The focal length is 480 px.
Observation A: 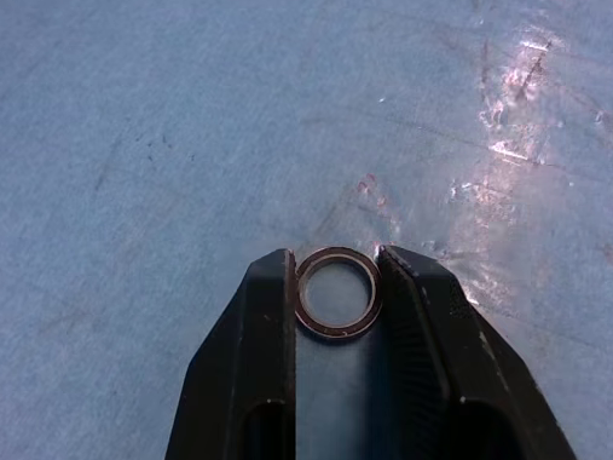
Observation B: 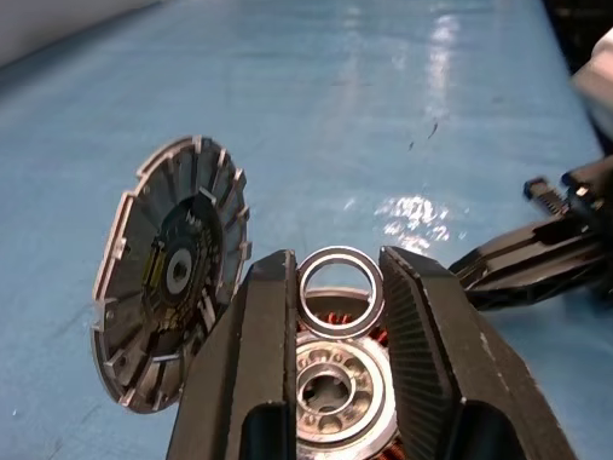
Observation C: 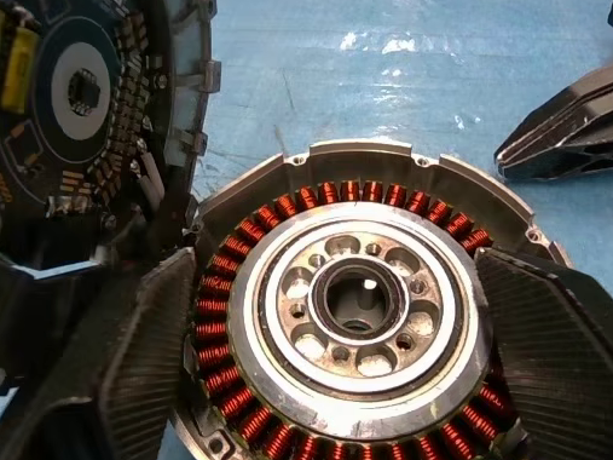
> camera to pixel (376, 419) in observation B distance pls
15.6 centimetres
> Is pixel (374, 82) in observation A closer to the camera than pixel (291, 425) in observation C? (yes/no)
no
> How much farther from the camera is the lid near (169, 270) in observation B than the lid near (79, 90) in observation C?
4.5 centimetres
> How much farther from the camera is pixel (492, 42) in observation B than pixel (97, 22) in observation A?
37.4 centimetres
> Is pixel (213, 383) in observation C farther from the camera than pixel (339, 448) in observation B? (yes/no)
no
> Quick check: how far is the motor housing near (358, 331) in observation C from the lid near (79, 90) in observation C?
7.4 centimetres
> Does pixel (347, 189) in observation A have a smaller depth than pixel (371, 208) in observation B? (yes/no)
yes
